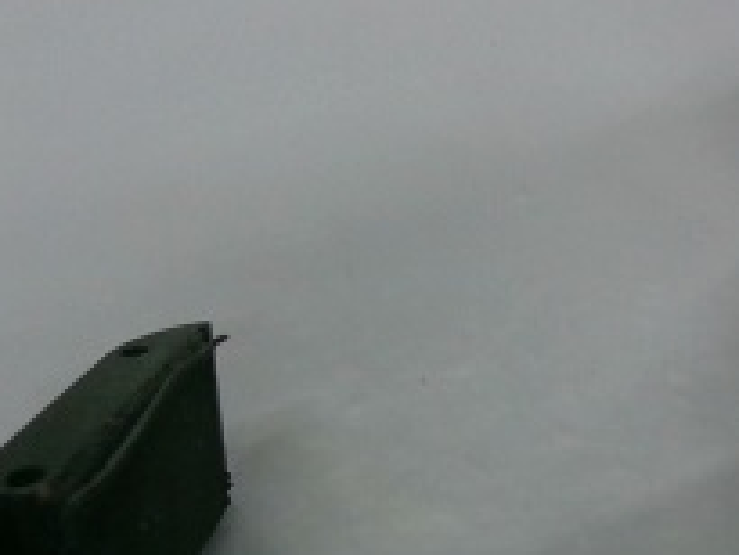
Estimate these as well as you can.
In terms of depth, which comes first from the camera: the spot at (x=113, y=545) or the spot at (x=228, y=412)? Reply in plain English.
The closer one is the spot at (x=113, y=545).
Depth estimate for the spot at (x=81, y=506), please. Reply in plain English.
The depth is 6.3 cm.
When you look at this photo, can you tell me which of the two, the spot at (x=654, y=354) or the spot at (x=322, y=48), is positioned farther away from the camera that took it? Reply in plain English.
The more distant is the spot at (x=322, y=48).
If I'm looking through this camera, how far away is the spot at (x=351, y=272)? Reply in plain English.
Somewhere near 12.2 cm.
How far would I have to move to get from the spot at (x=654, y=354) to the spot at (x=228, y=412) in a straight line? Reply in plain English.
It's about 6.1 cm.
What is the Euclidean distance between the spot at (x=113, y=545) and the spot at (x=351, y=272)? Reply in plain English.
6.2 cm or so.
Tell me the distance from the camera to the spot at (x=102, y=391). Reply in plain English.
About 7.6 cm.
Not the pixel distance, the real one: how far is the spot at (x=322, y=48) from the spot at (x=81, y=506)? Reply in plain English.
Best guess: 10.8 cm.
